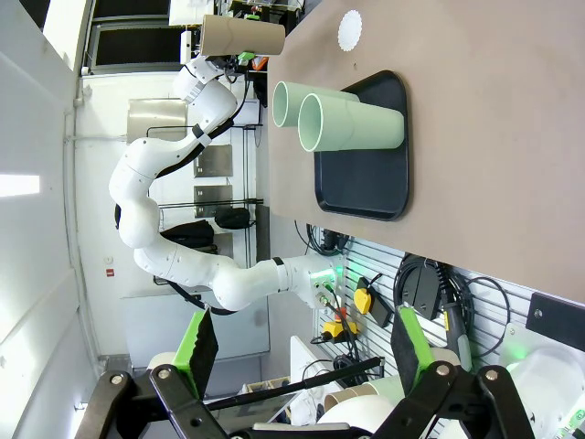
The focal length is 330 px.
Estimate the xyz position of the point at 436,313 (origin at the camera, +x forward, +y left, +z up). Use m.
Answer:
(0.649, -0.304, -0.179)

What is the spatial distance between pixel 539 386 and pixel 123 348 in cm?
493.2

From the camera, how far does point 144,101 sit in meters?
3.799

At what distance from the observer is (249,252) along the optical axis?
451.1cm

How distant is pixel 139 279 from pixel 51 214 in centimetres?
150.0

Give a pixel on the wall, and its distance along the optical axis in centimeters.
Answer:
(37, 230), 270.4 centimeters

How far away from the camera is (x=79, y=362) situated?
346.1 centimetres

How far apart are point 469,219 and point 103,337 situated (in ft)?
16.099

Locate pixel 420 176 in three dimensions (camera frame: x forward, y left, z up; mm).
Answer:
(486, -197, 82)

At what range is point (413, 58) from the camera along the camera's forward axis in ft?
1.518

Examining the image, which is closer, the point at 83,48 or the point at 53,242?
the point at 53,242

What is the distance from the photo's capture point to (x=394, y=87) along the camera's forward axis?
20.26 inches

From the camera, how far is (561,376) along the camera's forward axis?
327 millimetres

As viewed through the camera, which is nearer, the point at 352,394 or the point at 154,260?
the point at 352,394

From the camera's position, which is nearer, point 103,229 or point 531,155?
point 531,155

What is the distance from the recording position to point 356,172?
658 mm

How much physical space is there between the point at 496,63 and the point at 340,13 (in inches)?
17.61

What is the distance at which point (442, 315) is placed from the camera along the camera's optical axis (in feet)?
2.083
